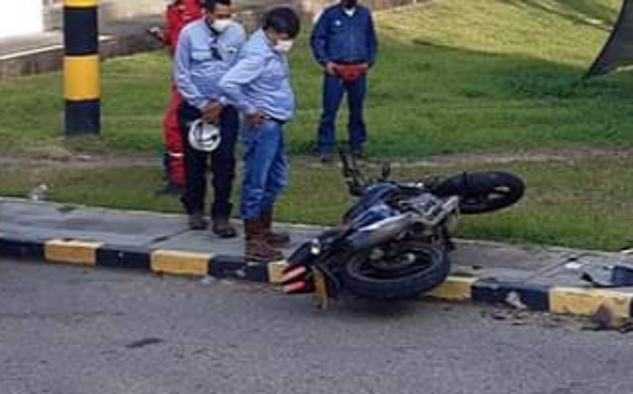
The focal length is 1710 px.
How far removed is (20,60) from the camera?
2103 cm

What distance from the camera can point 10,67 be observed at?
20888mm

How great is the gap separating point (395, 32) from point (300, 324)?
17684mm

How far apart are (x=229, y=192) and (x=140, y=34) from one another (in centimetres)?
1236

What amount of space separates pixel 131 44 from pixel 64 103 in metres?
6.44

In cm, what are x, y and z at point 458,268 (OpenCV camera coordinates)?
(86, 44, 1043)

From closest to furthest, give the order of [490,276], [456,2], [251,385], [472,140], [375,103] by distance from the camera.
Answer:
1. [251,385]
2. [490,276]
3. [472,140]
4. [375,103]
5. [456,2]

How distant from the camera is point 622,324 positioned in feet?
30.9

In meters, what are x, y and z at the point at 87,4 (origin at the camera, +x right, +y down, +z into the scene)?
(-1.99, -1.68, 15.14)

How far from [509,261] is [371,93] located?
9.29m

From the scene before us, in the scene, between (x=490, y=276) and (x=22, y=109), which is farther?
(x=22, y=109)

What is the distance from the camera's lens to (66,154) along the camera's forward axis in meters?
15.4

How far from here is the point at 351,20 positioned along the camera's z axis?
14.8 meters

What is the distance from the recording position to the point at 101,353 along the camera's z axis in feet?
30.2

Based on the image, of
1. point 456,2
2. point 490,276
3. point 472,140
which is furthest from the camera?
point 456,2

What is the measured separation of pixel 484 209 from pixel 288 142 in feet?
17.0

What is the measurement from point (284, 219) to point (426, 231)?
2622 millimetres

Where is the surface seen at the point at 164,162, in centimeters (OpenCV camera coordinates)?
(-120, -28, 1385)

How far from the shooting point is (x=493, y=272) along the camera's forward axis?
33.8ft

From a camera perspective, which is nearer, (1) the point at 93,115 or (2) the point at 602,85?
(1) the point at 93,115

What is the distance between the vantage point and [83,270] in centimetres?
1146

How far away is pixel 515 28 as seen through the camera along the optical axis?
29.3m
